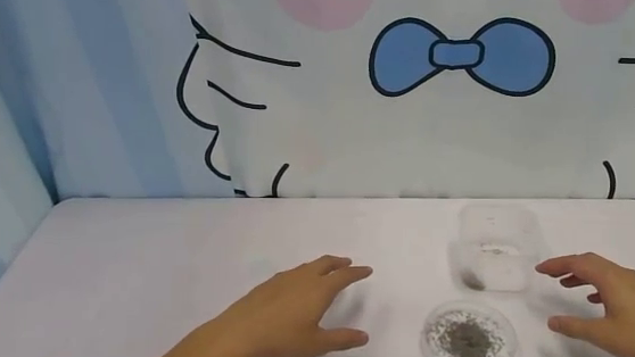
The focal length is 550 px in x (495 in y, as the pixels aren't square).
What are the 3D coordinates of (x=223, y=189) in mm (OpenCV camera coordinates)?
(-124, 15, 750)

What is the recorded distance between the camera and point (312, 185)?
747 millimetres

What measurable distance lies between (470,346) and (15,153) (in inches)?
22.95

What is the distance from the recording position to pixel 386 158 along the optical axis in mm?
706

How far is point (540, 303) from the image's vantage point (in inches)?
23.12

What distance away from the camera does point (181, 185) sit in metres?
0.74

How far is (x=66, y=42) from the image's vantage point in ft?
1.97

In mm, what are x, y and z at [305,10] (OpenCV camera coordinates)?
(-13, -199, 577)

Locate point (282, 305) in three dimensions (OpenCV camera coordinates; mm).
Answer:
(-28, 116, 473)

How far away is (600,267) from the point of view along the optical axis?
19.70 inches

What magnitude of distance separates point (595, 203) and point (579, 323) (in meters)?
0.30

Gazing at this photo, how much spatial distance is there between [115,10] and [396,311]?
0.45 meters

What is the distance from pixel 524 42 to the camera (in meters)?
0.58

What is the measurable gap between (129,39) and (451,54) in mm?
355

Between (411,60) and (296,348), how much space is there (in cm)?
36.9

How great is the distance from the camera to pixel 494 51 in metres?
0.61

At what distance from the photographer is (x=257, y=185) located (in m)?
0.75
